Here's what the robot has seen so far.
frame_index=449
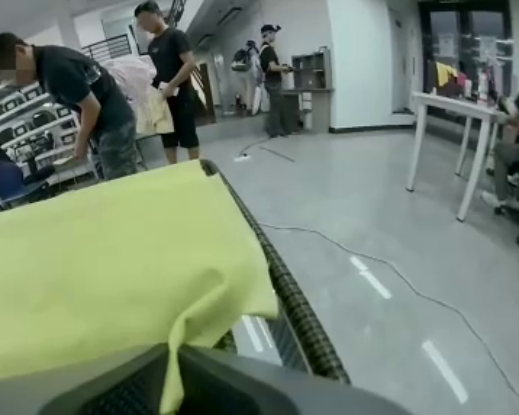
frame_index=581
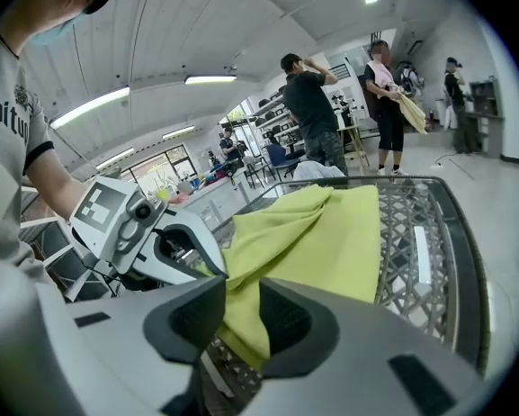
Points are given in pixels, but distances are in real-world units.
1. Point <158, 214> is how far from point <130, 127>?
13.3 feet
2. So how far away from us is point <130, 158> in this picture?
11.2 feet
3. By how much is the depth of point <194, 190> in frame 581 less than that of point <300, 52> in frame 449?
9.3 feet
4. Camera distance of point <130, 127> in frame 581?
7.0 feet
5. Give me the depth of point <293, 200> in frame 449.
5.5 feet
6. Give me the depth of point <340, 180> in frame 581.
1.4 feet
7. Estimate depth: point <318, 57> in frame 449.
10.9 feet
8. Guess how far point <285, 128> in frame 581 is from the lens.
10.9 feet
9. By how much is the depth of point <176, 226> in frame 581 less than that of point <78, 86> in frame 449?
1.8 feet
